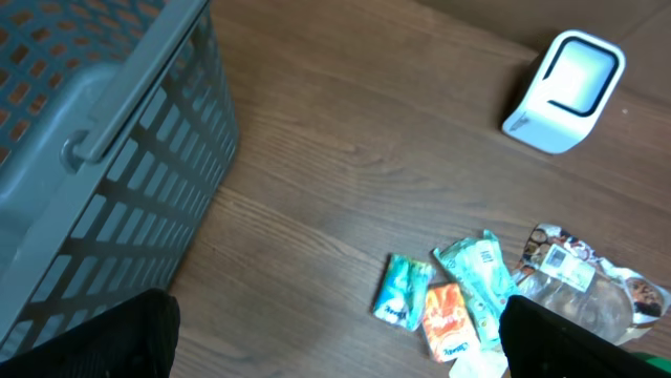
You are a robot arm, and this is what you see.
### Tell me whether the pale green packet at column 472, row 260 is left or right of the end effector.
right

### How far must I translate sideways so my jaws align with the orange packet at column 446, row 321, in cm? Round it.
12 right

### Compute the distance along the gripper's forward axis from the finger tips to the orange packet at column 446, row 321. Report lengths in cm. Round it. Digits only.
21

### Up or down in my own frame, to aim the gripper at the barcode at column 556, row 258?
down

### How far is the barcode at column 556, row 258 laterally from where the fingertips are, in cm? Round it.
26 right

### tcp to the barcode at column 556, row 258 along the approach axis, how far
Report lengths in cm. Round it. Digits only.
26

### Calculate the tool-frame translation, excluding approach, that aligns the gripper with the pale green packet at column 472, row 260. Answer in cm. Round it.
16 right and 18 down

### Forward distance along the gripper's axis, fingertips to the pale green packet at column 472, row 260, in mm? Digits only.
254

